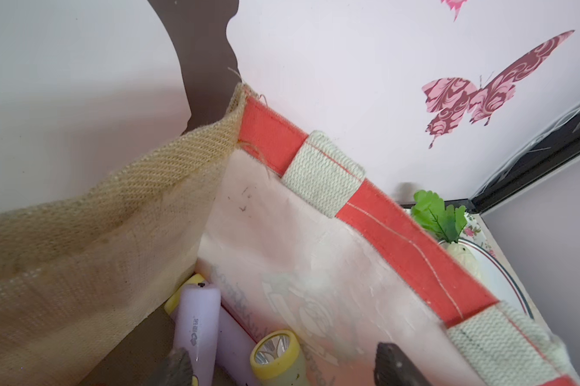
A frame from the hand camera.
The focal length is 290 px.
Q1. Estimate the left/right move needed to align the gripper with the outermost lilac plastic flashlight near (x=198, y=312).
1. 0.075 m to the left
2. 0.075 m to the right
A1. 1

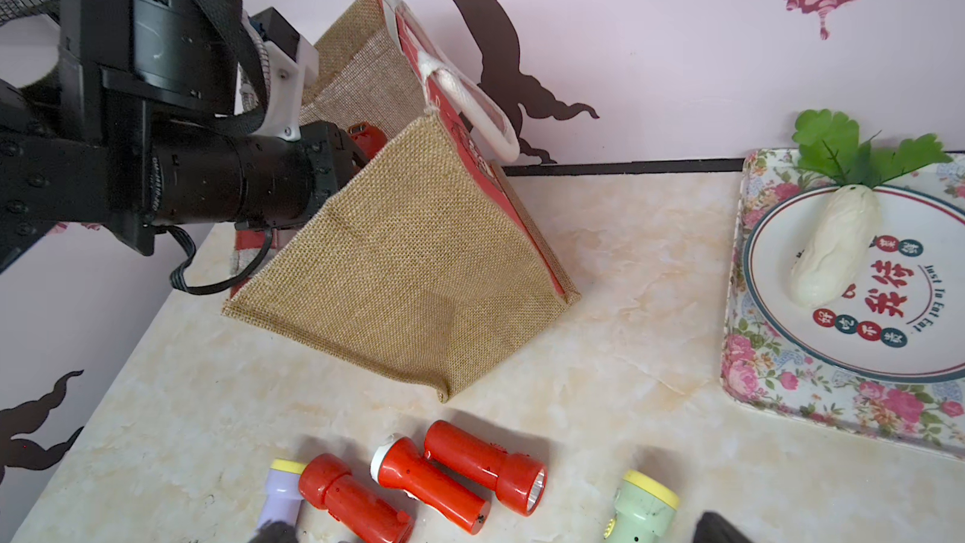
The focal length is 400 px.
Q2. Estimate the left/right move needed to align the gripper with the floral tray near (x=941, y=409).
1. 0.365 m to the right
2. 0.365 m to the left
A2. 1

